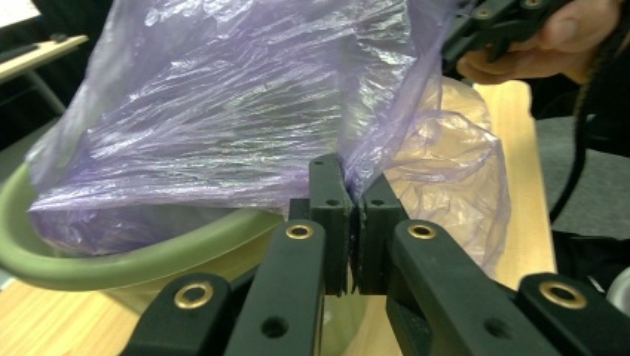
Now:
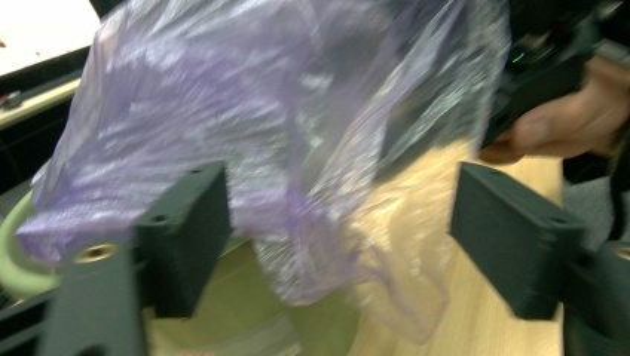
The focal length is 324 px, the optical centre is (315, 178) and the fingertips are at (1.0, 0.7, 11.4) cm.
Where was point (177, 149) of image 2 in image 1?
[221, 116]
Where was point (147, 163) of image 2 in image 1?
[186, 133]
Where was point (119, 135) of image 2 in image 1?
[155, 98]
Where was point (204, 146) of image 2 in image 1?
[251, 114]
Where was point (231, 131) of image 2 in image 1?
[283, 97]
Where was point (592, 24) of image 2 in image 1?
out of view
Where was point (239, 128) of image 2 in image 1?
[293, 94]
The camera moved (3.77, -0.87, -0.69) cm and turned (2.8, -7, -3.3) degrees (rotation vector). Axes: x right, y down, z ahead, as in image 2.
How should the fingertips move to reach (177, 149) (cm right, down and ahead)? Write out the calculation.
In image 1: (221, 116)
Lens distortion: small
Corrected for the turn = (221, 116) rotated by (-2.8, 7, 3.3) degrees = (266, 130)
Parallax in x = 266 - 177 = 89 px
Pixels from centre = 266 - 315 = -49 px
Depth = (focal length * move right - pixels from centre * move ahead) / parallax = (324 * 3.77 - (-49) * (-0.69)) / 89 = (1221.48 - 33.81) / 89 = 1187.67 / 89 = 13.3 cm
Right of the camera = (x - centre x) * depth / focal length = (177 - 315) * 13.3 / 324 = -5.7 cm
Down from the camera = (y - centre y) * depth / focal length = (149 - 178) * 13.3 / 324 = -1.2 cm
Offset = (right, down, depth) - fingertips = (-5.7, -1.2, 13.3) - (1.0, 0.7, 11.4) = (-6.7, -1.9, 1.9) cm
Between the fingers? no
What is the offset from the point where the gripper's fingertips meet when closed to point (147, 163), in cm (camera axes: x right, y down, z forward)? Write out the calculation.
In image 1: (186, 133)
Lens distortion: small
Corrected for the turn = (186, 133) rotated by (-2.8, 7, 3.3) degrees = (233, 145)
Parallax in x = 233 - 147 = 86 px
Pixels from centre = 233 - 315 = -82 px
Depth = (focal length * move right - pixels from centre * move ahead) / parallax = (324 * 3.77 - (-82) * (-0.69)) / 86 = (1221.48 - 56.58) / 86 = 1164.9 / 86 = 13.5 cm
Right of the camera = (x - centre x) * depth / focal length = (147 - 315) * 13.5 / 324 = -7.0 cm
Down from the camera = (y - centre y) * depth / focal length = (163 - 178) * 13.5 / 324 = -0.6 cm
Offset = (right, down, depth) - fingertips = (-7.0, -0.6, 13.5) - (1.0, 0.7, 11.4) = (-8.0, -1.3, 2.1) cm
Between the fingers? no
